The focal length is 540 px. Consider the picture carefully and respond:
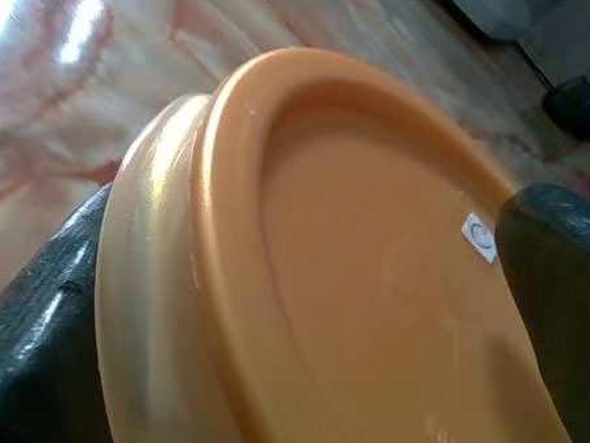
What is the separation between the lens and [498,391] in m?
0.106

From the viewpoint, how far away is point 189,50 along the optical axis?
0.667 ft

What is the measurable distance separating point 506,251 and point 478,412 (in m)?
0.030

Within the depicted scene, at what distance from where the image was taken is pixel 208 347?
0.059 metres

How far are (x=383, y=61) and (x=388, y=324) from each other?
10.57 inches

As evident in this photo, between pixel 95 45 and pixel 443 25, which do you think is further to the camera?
pixel 443 25

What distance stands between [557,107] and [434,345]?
586mm

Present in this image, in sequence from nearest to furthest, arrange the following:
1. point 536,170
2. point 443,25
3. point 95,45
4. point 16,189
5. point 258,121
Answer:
point 258,121, point 16,189, point 95,45, point 536,170, point 443,25

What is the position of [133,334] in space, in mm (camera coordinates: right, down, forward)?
(-19, 13, 63)

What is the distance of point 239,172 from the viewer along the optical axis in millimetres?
69

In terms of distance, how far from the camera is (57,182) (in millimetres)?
132

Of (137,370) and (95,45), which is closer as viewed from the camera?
(137,370)

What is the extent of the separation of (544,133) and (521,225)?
1.623 ft

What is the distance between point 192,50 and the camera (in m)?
0.204

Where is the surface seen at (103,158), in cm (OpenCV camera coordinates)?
(-5.3, -1.7, 14.6)

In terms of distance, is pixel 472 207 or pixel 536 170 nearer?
pixel 472 207

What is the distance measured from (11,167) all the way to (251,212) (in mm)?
86

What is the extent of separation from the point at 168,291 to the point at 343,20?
308 millimetres

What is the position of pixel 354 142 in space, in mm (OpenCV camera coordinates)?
(13, -18, 120)

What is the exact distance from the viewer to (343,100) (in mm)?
118

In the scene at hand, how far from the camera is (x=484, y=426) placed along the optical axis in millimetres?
99

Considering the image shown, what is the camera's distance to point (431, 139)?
0.141 metres

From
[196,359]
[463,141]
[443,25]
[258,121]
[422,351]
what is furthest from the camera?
[443,25]
